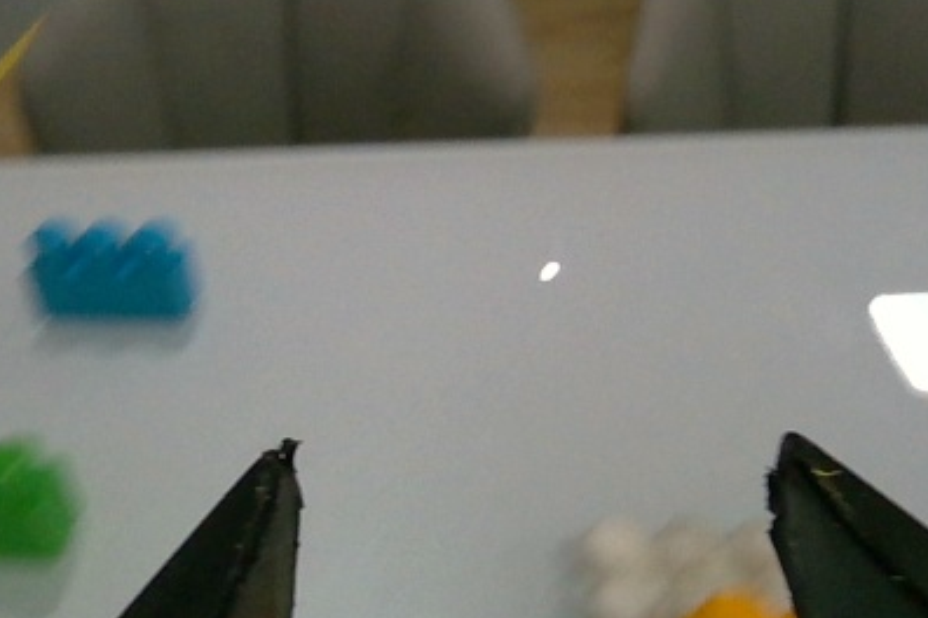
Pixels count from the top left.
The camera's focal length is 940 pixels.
**Question:** I'd like the distance from the camera to the block seen at column 104, row 270. Roughly is fine. Say it as you would aloud.
**Answer:** Fifty-seven centimetres

**Question:** Looking at the block seen at column 104, row 270, how wide is it? Roughly is fine. Say it as you would aloud.
**Answer:** Six centimetres

